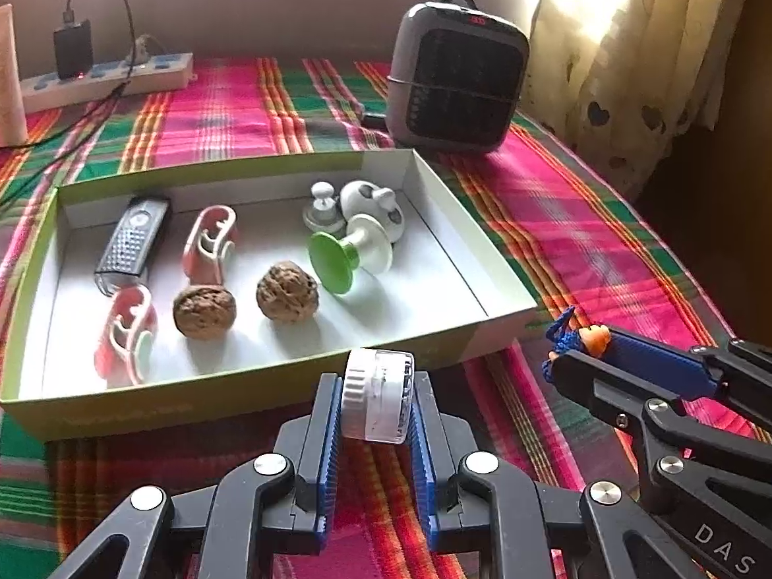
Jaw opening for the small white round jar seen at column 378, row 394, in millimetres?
19 mm
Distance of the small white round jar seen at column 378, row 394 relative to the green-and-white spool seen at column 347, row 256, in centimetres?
10.0 cm
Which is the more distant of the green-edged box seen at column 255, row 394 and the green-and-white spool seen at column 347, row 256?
the green-and-white spool
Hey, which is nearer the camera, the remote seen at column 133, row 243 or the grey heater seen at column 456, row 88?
the remote
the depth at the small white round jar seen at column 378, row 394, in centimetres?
10.3 cm
